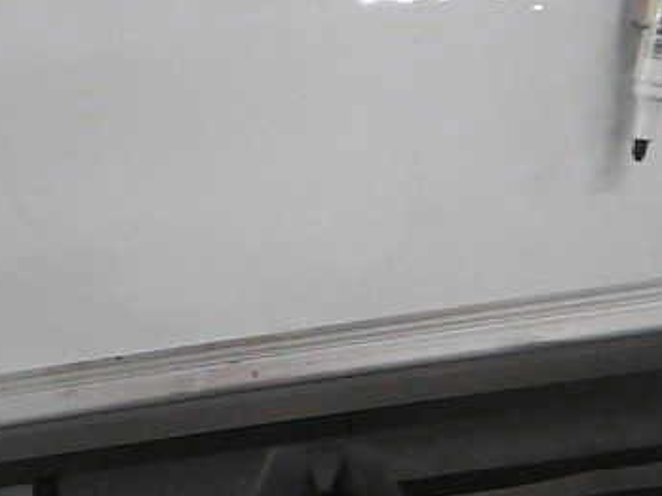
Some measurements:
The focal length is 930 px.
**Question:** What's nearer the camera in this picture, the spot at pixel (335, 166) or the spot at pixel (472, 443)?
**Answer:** the spot at pixel (335, 166)

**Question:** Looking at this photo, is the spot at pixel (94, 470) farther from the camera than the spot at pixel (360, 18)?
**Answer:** yes

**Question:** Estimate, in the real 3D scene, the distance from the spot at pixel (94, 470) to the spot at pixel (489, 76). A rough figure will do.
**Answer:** roughly 25 cm

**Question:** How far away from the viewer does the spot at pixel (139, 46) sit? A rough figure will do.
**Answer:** roughly 31 cm

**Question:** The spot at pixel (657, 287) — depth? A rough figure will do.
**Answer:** roughly 34 cm

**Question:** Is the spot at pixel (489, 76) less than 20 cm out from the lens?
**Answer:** no

